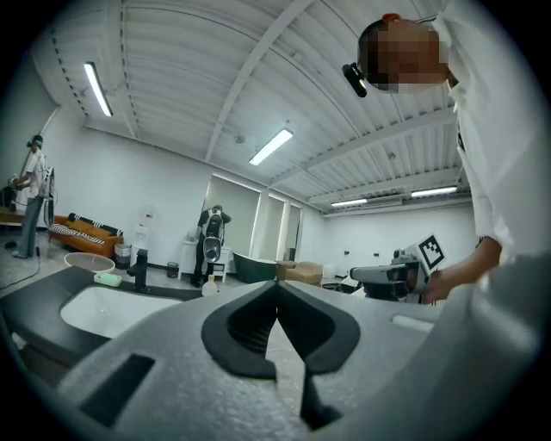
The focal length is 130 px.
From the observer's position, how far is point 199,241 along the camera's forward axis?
220.9cm

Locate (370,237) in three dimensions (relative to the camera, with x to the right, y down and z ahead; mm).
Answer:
(3311, 735, 3915)

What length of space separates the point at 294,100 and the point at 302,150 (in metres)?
1.10

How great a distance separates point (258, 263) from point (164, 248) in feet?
7.34

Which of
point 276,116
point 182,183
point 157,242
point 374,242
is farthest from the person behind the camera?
point 374,242

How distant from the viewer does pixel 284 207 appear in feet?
15.28

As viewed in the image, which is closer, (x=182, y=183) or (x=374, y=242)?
(x=182, y=183)

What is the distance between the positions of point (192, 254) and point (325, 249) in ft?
15.70

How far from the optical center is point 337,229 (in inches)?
194.21

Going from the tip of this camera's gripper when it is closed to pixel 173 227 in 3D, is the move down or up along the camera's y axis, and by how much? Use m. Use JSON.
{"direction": "down", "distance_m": 0.212}

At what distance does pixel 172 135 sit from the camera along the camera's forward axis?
7.182 feet

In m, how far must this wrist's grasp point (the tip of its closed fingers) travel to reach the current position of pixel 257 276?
3.30

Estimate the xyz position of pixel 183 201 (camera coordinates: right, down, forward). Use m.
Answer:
(-2.178, -0.340, 2.706)

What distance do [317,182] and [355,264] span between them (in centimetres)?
330.0

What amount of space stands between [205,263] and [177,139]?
2.87 metres

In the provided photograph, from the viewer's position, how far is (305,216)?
502.1 cm

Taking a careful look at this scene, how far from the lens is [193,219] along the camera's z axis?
2821mm

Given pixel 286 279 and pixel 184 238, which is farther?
pixel 286 279

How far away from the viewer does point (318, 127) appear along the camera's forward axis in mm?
1805

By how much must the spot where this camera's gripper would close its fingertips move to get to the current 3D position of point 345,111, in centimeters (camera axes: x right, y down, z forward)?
(98.0, -153.4, 129.5)

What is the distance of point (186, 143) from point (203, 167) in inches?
29.36

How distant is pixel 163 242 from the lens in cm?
235.8

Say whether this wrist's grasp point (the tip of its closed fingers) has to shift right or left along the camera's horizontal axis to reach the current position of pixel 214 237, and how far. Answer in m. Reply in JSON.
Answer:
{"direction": "left", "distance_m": 1.109}

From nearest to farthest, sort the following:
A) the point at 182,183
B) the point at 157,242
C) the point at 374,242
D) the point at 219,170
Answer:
the point at 157,242, the point at 182,183, the point at 219,170, the point at 374,242

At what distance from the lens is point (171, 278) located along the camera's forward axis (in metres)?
2.03

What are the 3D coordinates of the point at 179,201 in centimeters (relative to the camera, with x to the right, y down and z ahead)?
(-226.3, -35.7, 264.9)
